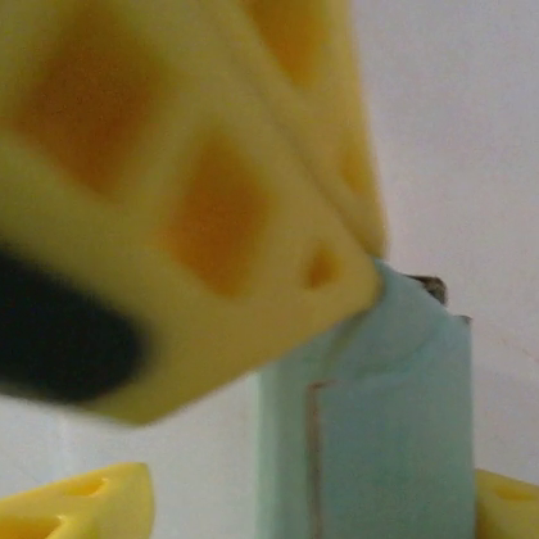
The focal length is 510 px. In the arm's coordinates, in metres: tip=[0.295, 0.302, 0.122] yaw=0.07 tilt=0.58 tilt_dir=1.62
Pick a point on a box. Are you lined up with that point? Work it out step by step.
Box: pixel (389, 475)
Going straight down, the gripper lands at: (297, 488)
Gap right in the image ≈ 0.012 m
Gap up in the image ≈ 0.008 m
Image right, in the arm's axes = (cos(yaw), sin(yaw)) = (cos(0.07), sin(0.07)) = (0.998, 0.070)
Image up, in the arm's axes = (-sin(yaw), cos(yaw)) = (-0.070, 0.998)
Move = gap right × image right + gap up × image up = 0.012 × (0.998, 0.070) + 0.008 × (-0.070, 0.998) = (0.011, 0.009) m
Target = tip + move = (0.295, 0.302) + (0.011, 0.009) = (0.306, 0.311) m
Length of the move = √(0.011² + 0.009²) = 0.014 m
Lined up (within 0.02 m)? 0.014 < 0.02, so yes
